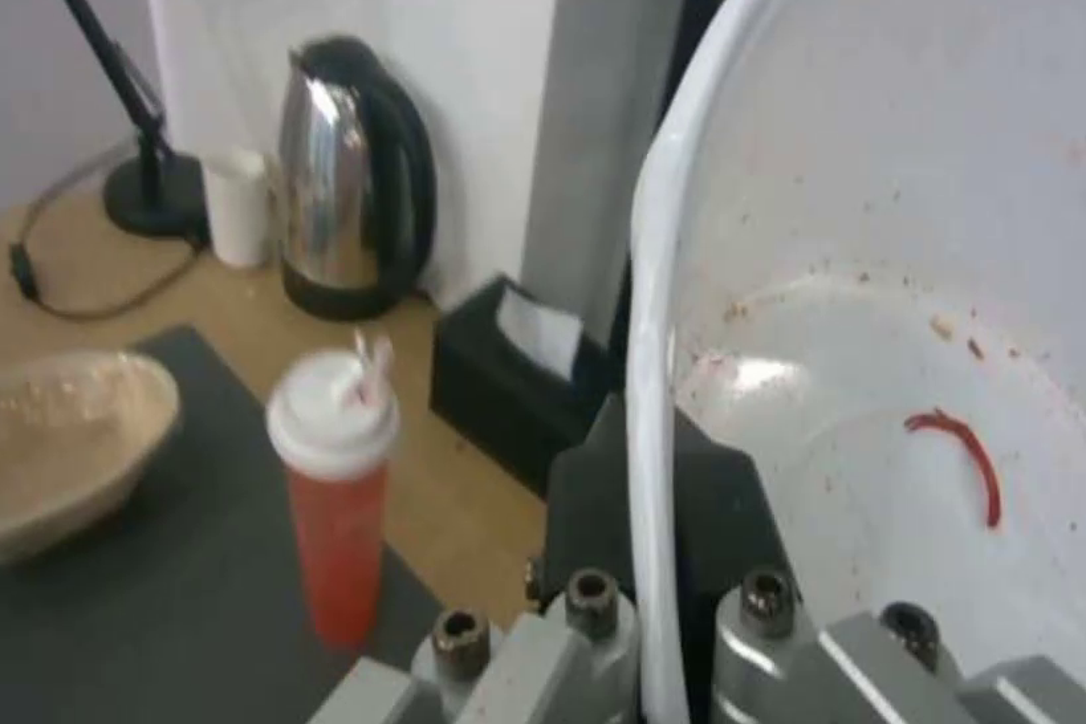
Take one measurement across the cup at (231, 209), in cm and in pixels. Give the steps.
Physical size: about 7.0 cm
Opposite edges: (209, 212), (268, 205)
Size in the image = sqrt((268 - 209)^2 + (212 - 205)^2) = 59 px
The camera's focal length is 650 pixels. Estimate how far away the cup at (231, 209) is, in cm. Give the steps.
Depth = focal length * physical size / size in the image = 650 * 7.0 / 59 = 77.1 cm
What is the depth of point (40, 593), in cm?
53.9
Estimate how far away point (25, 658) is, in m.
0.51
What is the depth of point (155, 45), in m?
1.11
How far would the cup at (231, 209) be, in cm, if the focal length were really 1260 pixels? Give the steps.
Depth = focal length * physical size / size in the image = 1260 * 7.0 / 59 = 149.5 cm
